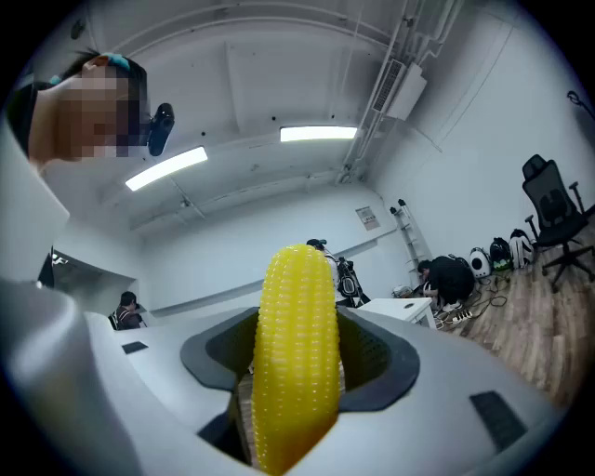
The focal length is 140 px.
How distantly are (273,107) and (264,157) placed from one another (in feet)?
2.866

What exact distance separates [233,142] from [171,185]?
1371 mm

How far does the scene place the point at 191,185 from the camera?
213.8 centimetres

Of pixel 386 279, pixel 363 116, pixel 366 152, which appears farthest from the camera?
pixel 366 152

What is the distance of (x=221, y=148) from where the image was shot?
1.736 m

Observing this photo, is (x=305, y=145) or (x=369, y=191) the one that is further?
(x=369, y=191)

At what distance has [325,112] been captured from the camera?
1886 millimetres

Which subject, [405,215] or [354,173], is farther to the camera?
[354,173]

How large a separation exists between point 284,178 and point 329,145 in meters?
1.139

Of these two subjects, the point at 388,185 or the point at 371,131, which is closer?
the point at 371,131

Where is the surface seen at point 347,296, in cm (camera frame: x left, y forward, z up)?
(-49.3, 131.6, -59.0)

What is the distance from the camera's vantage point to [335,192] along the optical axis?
10.510 ft

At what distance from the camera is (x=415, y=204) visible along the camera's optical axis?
2411 millimetres

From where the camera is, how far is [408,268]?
2714 millimetres

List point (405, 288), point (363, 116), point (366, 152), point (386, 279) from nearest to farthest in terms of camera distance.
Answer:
1. point (363, 116)
2. point (405, 288)
3. point (386, 279)
4. point (366, 152)

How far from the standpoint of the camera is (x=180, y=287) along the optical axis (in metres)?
2.071

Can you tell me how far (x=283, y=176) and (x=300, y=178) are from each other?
412 mm

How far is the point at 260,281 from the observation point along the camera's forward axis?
235.5 cm

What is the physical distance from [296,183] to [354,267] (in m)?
2.124

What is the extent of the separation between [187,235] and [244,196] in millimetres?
1446

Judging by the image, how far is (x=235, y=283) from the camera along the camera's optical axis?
2.261 m

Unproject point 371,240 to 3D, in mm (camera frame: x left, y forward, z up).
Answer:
(-1583, 2846, -59)

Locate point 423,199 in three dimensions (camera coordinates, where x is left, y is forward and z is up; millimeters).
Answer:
(-2481, 2196, 758)
